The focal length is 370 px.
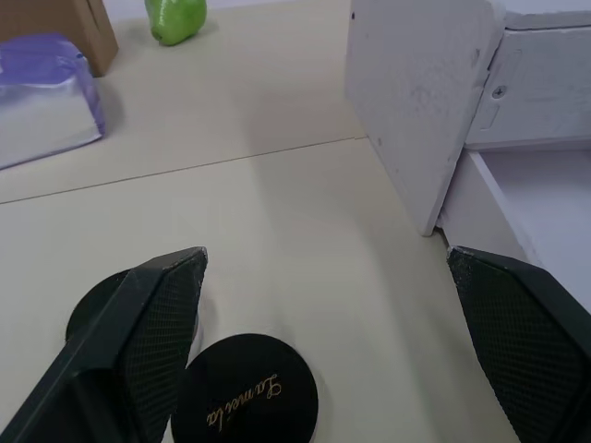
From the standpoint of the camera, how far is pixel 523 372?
0.228ft

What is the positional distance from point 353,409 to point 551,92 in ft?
0.501

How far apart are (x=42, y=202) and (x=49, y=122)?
6.3 centimetres

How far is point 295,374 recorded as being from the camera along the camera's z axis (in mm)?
137

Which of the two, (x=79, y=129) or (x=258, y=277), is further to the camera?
(x=79, y=129)

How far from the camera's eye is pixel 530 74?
0.140 m

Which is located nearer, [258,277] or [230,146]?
[258,277]

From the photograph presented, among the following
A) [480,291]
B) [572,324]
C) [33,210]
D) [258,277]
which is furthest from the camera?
[33,210]

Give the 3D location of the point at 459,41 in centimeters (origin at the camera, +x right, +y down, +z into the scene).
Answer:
(6.8, -7.4, 14.8)

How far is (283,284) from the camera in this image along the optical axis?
0.641ft

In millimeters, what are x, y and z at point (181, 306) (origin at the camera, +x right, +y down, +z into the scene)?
(-25, 19, 80)

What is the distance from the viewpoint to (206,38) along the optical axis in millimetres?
451

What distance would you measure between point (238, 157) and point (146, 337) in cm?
22.8

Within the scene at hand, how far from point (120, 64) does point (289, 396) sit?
41.6 centimetres

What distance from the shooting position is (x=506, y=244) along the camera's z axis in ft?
0.485

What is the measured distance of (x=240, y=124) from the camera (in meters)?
0.313

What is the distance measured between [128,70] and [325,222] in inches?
12.19

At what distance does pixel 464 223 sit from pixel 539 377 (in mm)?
124

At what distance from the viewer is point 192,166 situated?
277 millimetres

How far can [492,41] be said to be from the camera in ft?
0.432

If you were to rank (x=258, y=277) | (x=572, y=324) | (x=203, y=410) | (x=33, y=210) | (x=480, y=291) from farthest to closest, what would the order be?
1. (x=33, y=210)
2. (x=258, y=277)
3. (x=203, y=410)
4. (x=480, y=291)
5. (x=572, y=324)

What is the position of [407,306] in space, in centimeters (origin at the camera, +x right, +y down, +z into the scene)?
(5.7, 4.3, 18.0)

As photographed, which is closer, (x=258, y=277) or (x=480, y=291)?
(x=480, y=291)
